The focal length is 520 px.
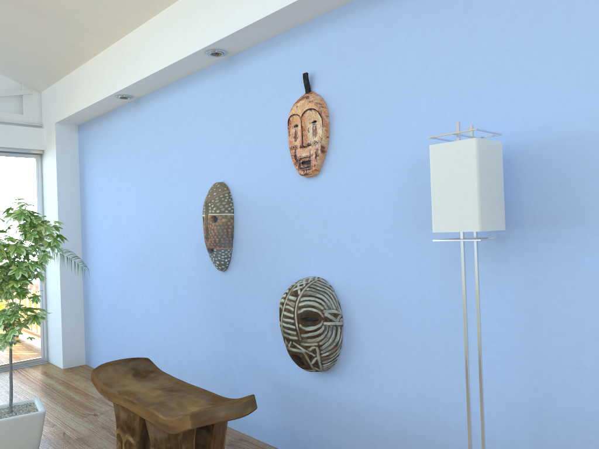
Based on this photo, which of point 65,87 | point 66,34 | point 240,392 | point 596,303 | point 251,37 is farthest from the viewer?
point 65,87

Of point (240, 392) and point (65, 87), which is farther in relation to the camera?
point (65, 87)

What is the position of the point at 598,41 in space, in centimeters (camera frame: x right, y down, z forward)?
(93, -57, 162)

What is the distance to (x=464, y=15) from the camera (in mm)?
1948

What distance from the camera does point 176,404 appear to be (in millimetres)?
2231

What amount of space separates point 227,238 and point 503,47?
180 centimetres

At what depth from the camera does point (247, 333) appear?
9.73 ft

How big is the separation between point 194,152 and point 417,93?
1.69 metres

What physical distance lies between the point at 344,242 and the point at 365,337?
1.43ft

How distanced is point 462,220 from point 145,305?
282cm

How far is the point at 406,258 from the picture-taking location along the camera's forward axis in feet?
7.09

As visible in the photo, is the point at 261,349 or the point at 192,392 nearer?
the point at 192,392

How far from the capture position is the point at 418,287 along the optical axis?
2.12m

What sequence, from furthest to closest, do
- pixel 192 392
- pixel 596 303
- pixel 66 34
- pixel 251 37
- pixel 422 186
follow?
pixel 66 34 > pixel 251 37 > pixel 192 392 > pixel 422 186 > pixel 596 303

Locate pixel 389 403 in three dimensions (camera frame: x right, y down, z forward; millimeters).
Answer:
(388, 772, 2241)

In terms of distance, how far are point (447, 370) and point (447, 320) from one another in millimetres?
198

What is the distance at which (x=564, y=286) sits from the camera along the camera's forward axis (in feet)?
5.61

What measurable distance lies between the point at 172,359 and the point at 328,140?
202 centimetres

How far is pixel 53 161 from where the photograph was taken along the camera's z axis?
15.4 feet

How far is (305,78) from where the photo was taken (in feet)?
8.30

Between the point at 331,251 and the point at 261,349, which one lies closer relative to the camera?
the point at 331,251

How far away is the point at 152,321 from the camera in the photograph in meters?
3.80

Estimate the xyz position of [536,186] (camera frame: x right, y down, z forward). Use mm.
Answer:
(808, -130, 1767)
